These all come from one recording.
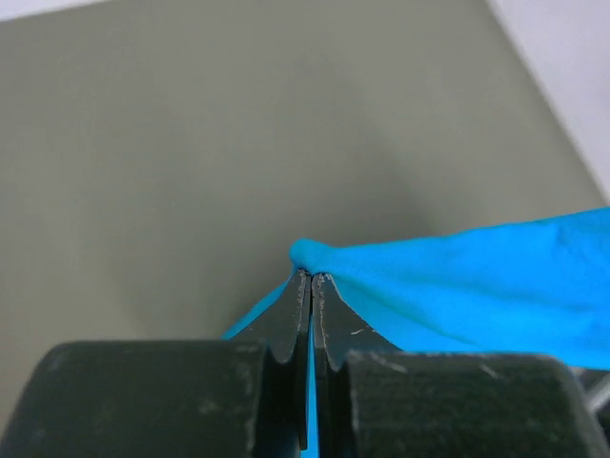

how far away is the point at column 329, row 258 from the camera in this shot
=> 15.3 centimeters.
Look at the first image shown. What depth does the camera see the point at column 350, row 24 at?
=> 53.1 centimeters.
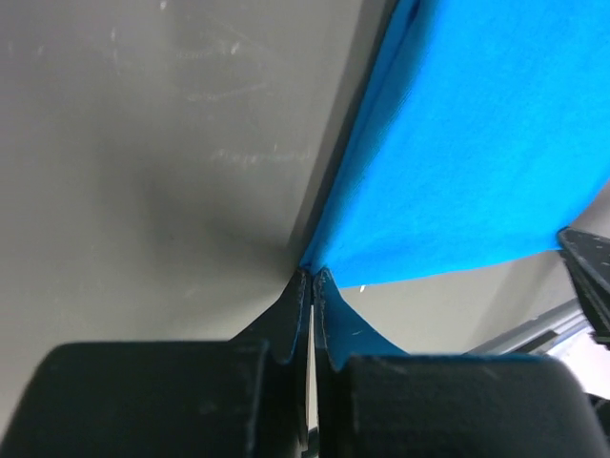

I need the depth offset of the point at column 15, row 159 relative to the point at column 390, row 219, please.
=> -7.2 centimeters.
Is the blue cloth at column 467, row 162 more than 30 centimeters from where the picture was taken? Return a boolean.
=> False
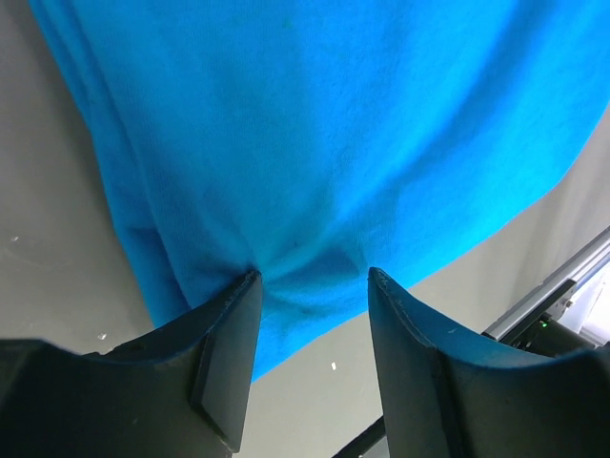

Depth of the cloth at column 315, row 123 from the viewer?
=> 12.4 centimeters.
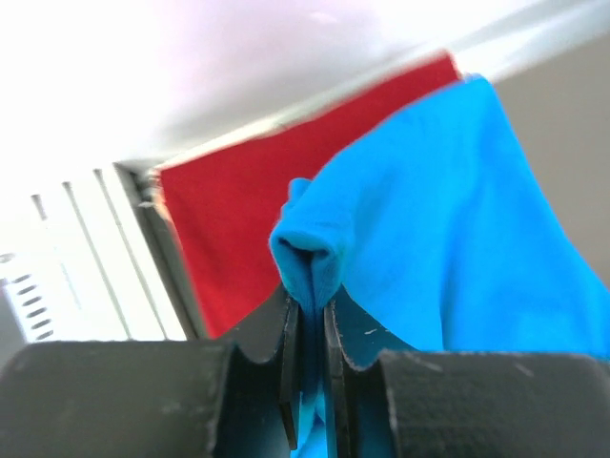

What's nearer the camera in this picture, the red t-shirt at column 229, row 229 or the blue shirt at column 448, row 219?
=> The blue shirt.
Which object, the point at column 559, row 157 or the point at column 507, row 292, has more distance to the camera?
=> The point at column 559, row 157.
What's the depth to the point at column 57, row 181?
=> 33.1 centimeters.
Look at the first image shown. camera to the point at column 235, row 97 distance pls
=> 46.0 centimeters.
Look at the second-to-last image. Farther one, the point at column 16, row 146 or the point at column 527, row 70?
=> The point at column 527, row 70.
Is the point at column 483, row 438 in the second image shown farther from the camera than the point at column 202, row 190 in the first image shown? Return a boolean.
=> False
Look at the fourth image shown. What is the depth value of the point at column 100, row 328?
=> 32.9 centimeters.
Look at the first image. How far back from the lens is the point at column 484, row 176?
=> 53.3 centimeters.
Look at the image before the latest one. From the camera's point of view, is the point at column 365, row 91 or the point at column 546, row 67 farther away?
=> The point at column 546, row 67.
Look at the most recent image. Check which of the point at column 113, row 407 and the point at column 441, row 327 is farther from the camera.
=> The point at column 441, row 327.
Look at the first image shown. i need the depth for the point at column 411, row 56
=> 54.7 centimeters.
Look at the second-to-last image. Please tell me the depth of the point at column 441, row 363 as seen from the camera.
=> 6.1 centimeters.
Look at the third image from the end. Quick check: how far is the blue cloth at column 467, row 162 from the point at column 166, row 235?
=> 12.2 centimeters.
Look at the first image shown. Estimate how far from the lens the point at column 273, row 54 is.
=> 48.7 centimeters.
